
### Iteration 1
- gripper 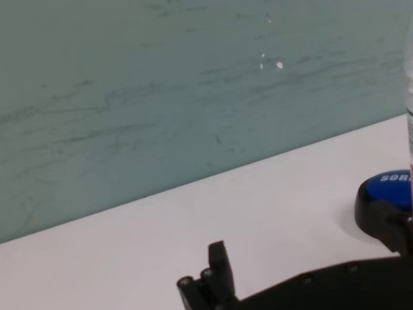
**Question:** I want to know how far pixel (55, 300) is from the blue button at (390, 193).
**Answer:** approx. 305 millimeters


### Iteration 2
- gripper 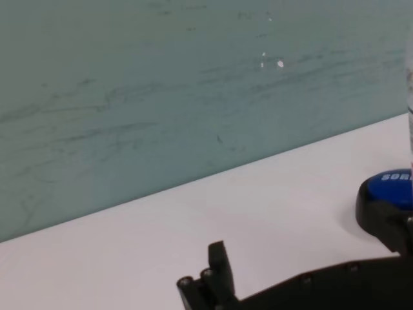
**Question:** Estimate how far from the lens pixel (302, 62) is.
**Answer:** approx. 531 millimeters

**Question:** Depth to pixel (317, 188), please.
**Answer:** approx. 438 millimeters

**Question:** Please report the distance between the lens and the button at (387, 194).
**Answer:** approx. 324 millimeters

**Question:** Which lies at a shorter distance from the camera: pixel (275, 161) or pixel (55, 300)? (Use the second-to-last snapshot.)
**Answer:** pixel (55, 300)

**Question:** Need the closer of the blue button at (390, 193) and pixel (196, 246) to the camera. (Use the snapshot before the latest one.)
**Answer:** the blue button at (390, 193)

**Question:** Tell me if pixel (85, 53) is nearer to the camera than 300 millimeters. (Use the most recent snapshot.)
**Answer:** no

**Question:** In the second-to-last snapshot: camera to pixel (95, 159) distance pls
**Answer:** approx. 486 millimeters

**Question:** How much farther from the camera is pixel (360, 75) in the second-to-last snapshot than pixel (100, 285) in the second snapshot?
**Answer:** 210 millimeters

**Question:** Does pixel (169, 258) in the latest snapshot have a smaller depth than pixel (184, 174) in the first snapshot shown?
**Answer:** yes

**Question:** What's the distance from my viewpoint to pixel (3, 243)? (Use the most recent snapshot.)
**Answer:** approx. 480 millimeters

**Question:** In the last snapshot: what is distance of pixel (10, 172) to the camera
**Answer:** approx. 461 millimeters

